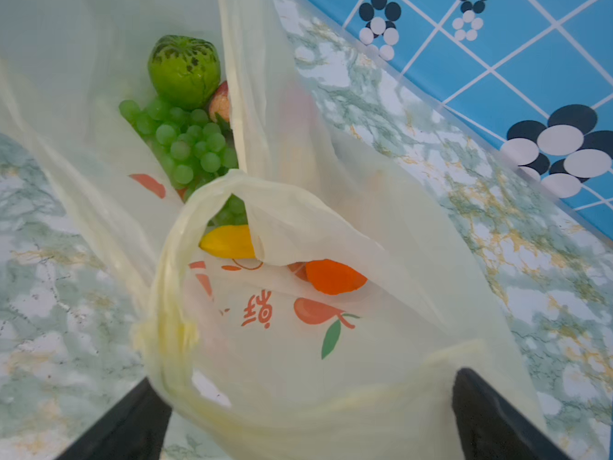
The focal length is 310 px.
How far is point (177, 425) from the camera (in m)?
0.271
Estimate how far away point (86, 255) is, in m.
0.288
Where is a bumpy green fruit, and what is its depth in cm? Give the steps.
Position in the image: (184, 59)
Edge pixels: (167, 99), (201, 39)
Size in pixels = sqrt((201 - 167)^2 + (99 - 39)^2) = 69 px
True size ≈ 6.9 cm
Distance from the camera = focal length * true size / size in pixels = 310 * 6.9 / 69 = 31.0 cm
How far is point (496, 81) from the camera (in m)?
0.458
